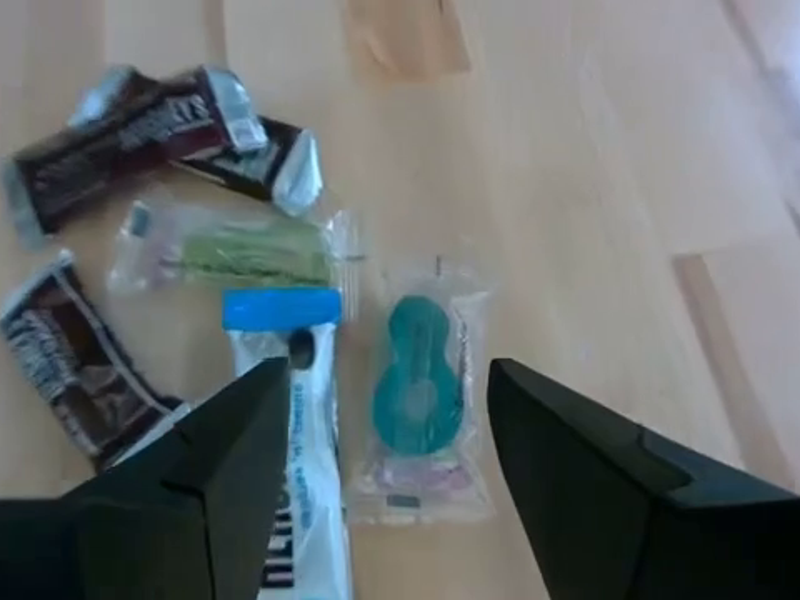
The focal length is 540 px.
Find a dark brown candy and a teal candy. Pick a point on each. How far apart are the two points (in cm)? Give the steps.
Dark brown candy: pixel (109, 407), depth ≈ 14.8 cm
Teal candy: pixel (415, 407), depth ≈ 14.7 cm
Offset across the image ≈ 8.4 cm
Depth offset = 14.8 − 14.7 = 0.1 cm
Straight-line distance = √(offset across the image² + depth offset²) = √(8.4² + 0.1²) = 8.4 cm
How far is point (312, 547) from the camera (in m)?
0.135
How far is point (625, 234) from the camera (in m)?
0.171
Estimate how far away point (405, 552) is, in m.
0.143
